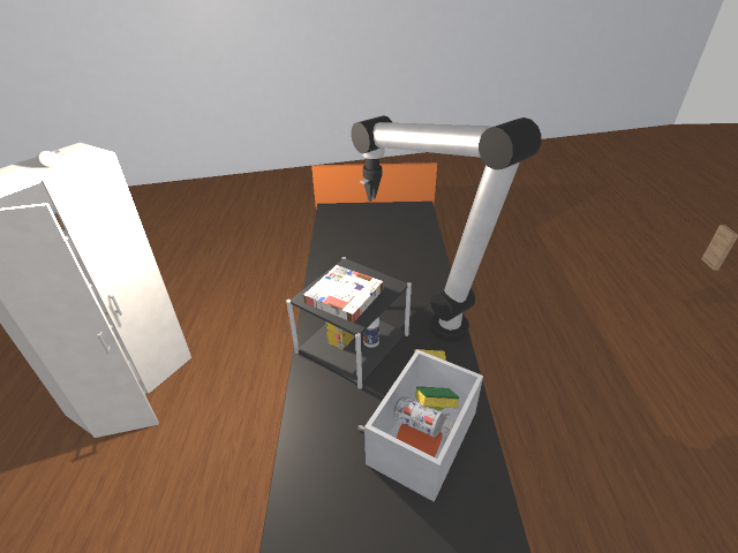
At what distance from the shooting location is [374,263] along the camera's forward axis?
6.341ft

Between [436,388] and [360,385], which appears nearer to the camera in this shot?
[436,388]

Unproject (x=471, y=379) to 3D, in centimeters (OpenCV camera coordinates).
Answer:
(28.3, 28.6, 122.2)

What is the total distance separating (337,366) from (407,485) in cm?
44.7

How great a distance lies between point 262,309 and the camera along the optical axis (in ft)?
8.693

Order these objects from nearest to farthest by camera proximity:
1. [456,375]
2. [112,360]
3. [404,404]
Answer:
[404,404], [456,375], [112,360]

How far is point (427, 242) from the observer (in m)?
2.061

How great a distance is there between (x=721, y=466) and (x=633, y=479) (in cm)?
39.2

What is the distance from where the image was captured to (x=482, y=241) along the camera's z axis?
1270 millimetres

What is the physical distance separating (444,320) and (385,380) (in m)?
0.289

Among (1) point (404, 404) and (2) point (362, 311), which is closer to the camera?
(1) point (404, 404)

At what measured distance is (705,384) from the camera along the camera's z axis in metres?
2.157

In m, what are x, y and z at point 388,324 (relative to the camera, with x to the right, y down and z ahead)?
(0.069, 0.175, 1.606)

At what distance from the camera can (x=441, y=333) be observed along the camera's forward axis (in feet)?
5.033

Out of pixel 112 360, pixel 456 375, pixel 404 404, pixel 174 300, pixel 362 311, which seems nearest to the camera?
pixel 404 404

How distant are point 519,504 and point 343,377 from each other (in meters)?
0.917

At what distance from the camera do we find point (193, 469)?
1844 mm

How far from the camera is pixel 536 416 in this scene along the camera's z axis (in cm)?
202.5

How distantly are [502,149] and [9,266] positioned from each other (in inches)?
60.91

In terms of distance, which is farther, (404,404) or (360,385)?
(360,385)

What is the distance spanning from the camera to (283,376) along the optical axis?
2236 millimetres

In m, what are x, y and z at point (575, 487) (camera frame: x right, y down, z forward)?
(0.827, 0.845, 1.758)

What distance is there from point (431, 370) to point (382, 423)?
0.733 ft
